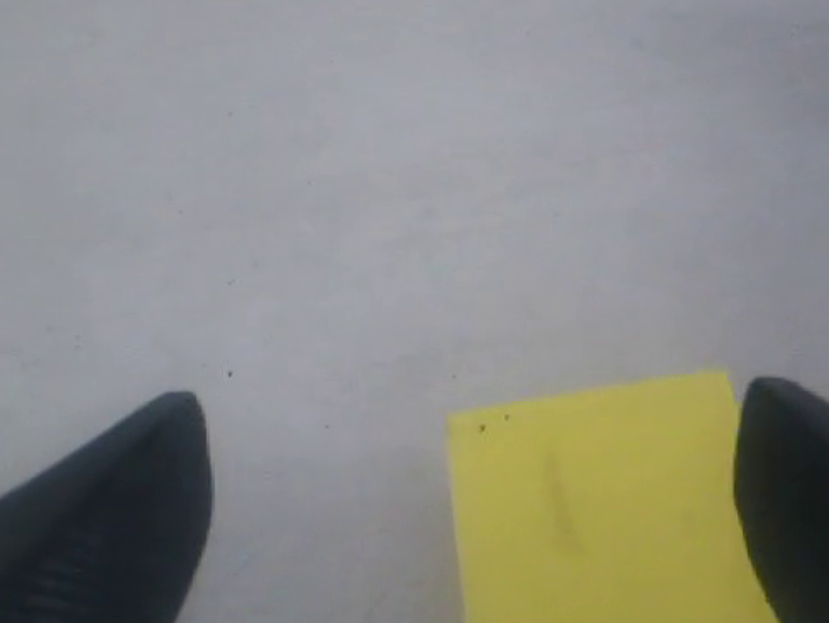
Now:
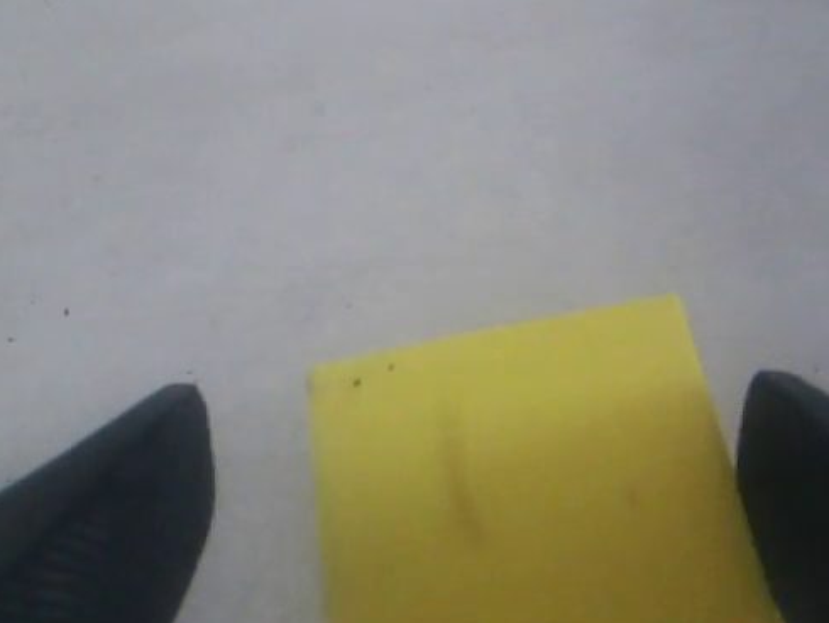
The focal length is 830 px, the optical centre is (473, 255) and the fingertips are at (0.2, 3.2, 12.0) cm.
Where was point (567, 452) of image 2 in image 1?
[642, 487]
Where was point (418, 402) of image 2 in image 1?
[529, 445]
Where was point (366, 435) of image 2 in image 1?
[490, 468]
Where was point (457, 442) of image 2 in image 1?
[559, 477]
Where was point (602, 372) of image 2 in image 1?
[667, 428]
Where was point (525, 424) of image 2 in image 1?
[610, 465]
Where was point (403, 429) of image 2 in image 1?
[518, 465]
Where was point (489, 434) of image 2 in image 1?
[583, 471]
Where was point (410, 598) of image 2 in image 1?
[525, 592]
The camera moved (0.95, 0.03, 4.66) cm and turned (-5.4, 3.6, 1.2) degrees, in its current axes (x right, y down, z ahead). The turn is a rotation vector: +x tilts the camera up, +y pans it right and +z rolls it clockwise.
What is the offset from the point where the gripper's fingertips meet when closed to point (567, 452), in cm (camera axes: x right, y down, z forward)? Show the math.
Same point in image 1: (642, 487)
Lens distortion: small
Corrected for the turn = (642, 487) rotated by (5.4, -3.6, -1.2) degrees = (589, 400)
Disparity in y = 400 - 452 = -52 px
Pixels from centre = 400 - 255 = 145 px
Depth = (focal length × move down - pixels from centre × move ahead) / disparity = (830 × 0.03 - 145 × 4.66) / (-52) = (24.9 - 675.7) / (-52) = -650.8 / (-52) = 12.5 cm
Right of the camera = (x - centre x) × depth / focal length = (567 - 473) × 12.5 / 830 = 1.4 cm
Down from the camera = (y - centre y) × depth / focal length = (452 - 255) × 12.5 / 830 = 3.0 cm
From the fingertips = (right, down, depth) - fingertips = (1.4, 3.0, 12.5) - (0.2, 3.2, 12.0) = (1.2, -0.2, 0.5) cm
Would the fingertips close on that exact spot? maybe
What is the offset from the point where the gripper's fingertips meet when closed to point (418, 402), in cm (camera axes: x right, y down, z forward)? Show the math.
Same point in image 1: (529, 445)
Lens distortion: small
Corrected for the turn = (529, 445) rotated by (5.4, -3.6, -1.2) degrees = (479, 363)
Disparity in x = 479 - 418 = 61 px
Pixels from centre = 479 - 473 = 6 px
Depth = (focal length × move right - pixels from centre × move ahead) / disparity = (830 × 0.95 - 6 × 4.66) / 61 = (788.5 - 27.96) / 61 = 760.54 / 61 = 12.5 cm
Right of the camera = (x - centre x) × depth / focal length = (418 - 473) × 12.5 / 830 = -0.8 cm
Down from the camera = (y - centre y) × depth / focal length = (402 - 255) × 12.5 / 830 = 2.2 cm
From the fingertips = (right, down, depth) - fingertips = (-0.8, 2.2, 12.5) - (0.2, 3.2, 12.0) = (-1.0, -1.0, 0.5) cm
Would the fingertips close on that exact spot? maybe
